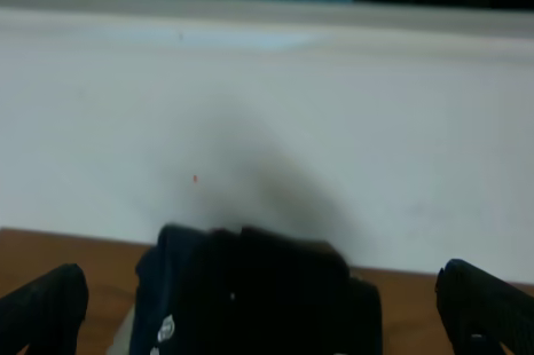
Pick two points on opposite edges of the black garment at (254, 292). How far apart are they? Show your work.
Real size ≈ 21.5 cm
Edge pixels: (175, 292), (376, 292)
Size in pixels = 376 - 175 = 201 px
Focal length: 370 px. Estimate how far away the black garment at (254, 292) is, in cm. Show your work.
Depth = focal length · real size / size in pixels = 370 · 21.5 / 201 = 39.6 cm
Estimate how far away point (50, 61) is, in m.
0.38
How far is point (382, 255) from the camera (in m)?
0.54
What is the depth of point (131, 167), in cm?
47.3
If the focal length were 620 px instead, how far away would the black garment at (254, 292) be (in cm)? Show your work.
Depth = focal length · real size / size in pixels = 620 · 21.5 / 201 = 66.3 cm
